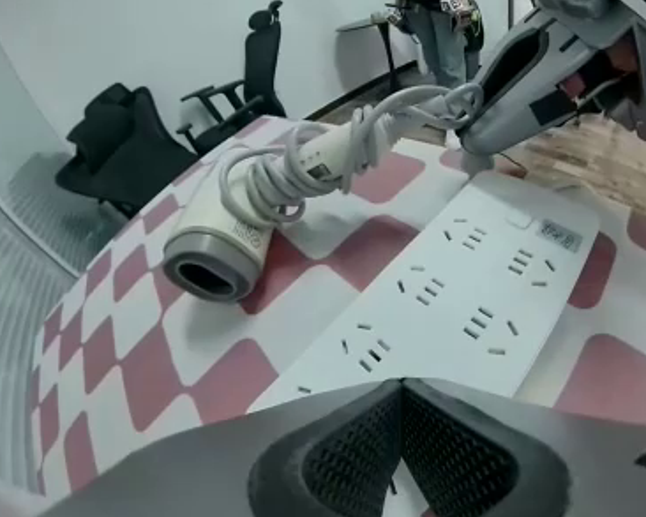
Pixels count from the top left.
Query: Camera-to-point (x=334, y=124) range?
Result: roughly 2.301 metres
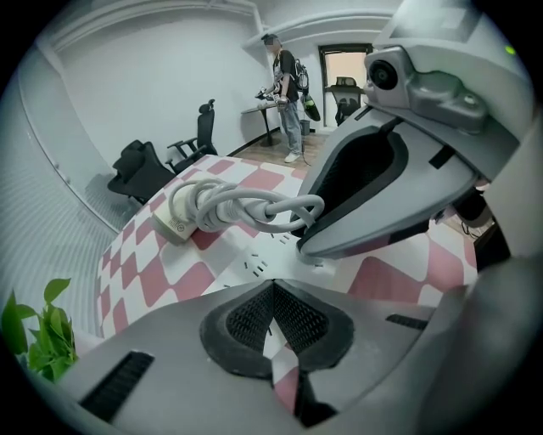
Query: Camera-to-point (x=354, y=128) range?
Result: roughly 0.084 metres
